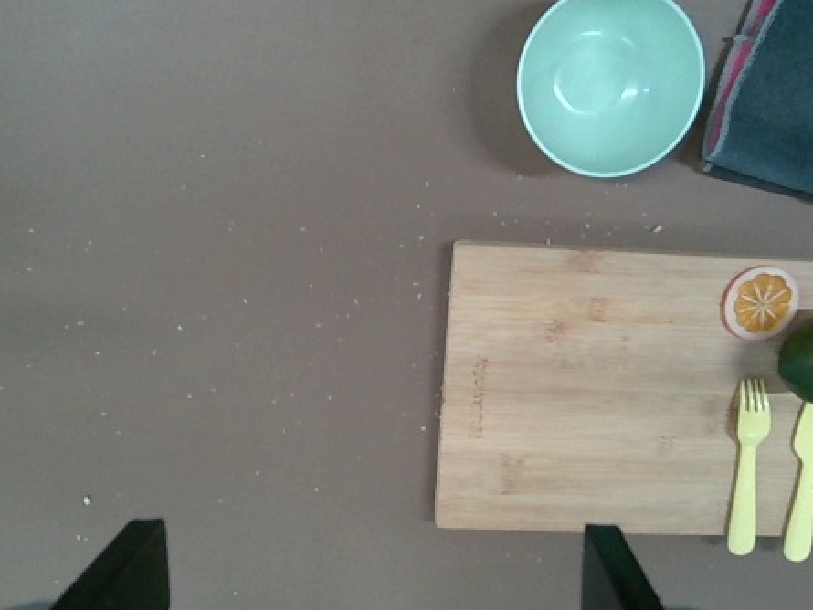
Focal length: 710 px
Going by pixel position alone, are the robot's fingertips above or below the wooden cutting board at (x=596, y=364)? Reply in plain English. In the picture, the robot's fingertips are below the wooden cutting board at (x=596, y=364).
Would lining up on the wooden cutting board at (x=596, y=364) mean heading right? yes
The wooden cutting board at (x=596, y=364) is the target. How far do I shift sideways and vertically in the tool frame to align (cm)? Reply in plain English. Aligning the claw with the wooden cutting board at (x=596, y=364) in the end effector's frame takes 14.3 cm to the right and 4.4 cm down.
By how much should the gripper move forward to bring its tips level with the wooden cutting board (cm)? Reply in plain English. The forward offset of the wooden cutting board from the gripper's fingertips along the tool axis is 36.9 cm.
